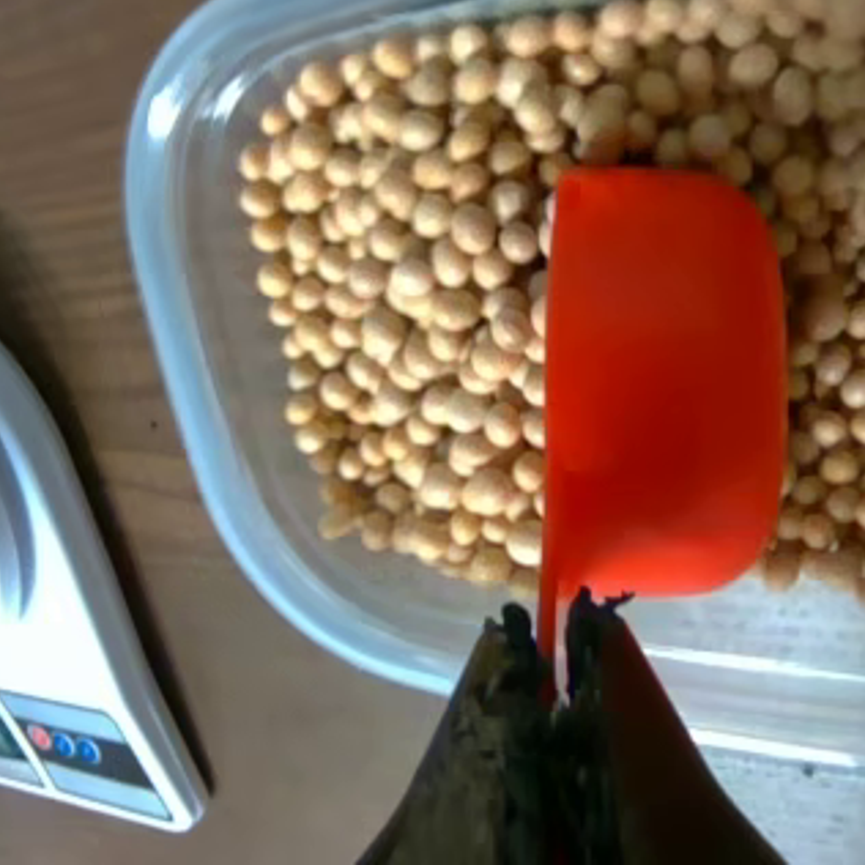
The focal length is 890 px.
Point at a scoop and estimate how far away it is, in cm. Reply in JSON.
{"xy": [666, 307], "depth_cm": 10.6}
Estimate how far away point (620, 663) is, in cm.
7.6
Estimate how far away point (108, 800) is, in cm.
33.4
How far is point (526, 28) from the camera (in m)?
0.125
